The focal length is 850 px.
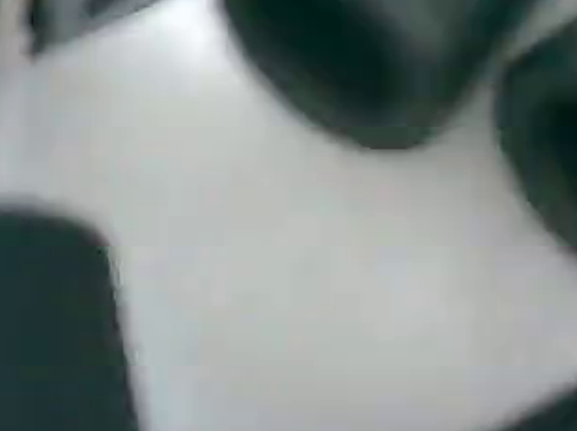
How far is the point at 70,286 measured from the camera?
0.140 metres

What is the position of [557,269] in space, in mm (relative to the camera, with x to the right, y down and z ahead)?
(48, 9, 147)

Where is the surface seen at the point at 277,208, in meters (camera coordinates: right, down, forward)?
(-0.002, -0.001, 0.146)

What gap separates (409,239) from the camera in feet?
0.482

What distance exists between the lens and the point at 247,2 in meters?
0.134

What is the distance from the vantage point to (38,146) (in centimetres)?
14.4

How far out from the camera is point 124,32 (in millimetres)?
141

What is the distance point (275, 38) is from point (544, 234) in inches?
2.24

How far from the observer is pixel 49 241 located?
140 millimetres

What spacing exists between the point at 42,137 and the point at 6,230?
17 millimetres

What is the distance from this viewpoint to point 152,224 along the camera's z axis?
147mm

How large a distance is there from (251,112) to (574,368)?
0.074 meters

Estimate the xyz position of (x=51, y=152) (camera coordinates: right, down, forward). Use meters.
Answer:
(-0.039, -0.010, 0.144)

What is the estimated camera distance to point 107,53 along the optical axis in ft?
0.462

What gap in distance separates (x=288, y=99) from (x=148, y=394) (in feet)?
0.192

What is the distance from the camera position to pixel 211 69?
0.141 meters
